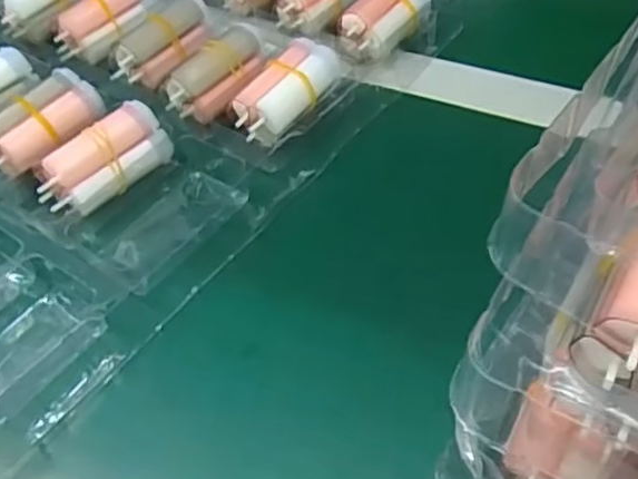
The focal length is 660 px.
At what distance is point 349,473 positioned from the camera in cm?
25.4

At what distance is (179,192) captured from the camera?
0.355 meters

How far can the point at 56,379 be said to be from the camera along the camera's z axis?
11.19 inches

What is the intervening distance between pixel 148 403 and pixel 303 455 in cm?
7.0

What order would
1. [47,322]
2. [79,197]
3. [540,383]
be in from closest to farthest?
[540,383], [47,322], [79,197]

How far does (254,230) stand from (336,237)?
1.69 inches

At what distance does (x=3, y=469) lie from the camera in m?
0.260

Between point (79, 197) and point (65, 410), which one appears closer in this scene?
point (65, 410)

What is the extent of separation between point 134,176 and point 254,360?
127mm

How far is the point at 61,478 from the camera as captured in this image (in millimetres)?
260

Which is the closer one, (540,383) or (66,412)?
(540,383)

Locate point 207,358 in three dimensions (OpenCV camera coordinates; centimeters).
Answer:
(-4.9, 5.2, 29.2)

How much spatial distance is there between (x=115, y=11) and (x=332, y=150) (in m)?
0.182

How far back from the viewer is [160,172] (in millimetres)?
364

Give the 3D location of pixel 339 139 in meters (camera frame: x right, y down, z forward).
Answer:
(0.011, -0.057, 0.372)

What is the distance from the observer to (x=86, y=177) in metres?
0.336

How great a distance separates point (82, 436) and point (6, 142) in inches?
6.62

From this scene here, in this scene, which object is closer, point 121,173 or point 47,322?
point 47,322

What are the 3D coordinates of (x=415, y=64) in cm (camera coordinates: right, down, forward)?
(6.1, -11.0, 41.1)

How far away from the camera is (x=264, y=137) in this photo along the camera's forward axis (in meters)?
0.363

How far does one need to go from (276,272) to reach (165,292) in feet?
0.174

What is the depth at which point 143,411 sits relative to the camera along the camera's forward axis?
276 millimetres

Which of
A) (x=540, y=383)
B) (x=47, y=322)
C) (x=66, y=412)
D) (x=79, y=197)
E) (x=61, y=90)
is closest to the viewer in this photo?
(x=540, y=383)
